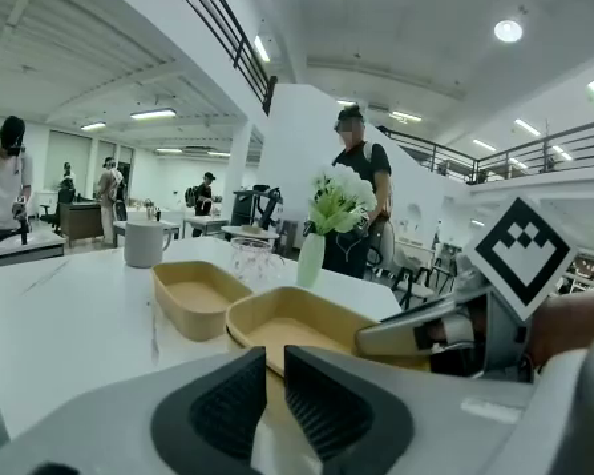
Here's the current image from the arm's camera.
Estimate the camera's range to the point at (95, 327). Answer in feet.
Approx. 0.5 feet
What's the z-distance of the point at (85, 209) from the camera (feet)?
Approx. 7.5 feet
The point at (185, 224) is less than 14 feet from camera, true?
Yes
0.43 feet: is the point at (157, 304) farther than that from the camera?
Yes
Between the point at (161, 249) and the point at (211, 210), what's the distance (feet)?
Approx. 10.7 feet
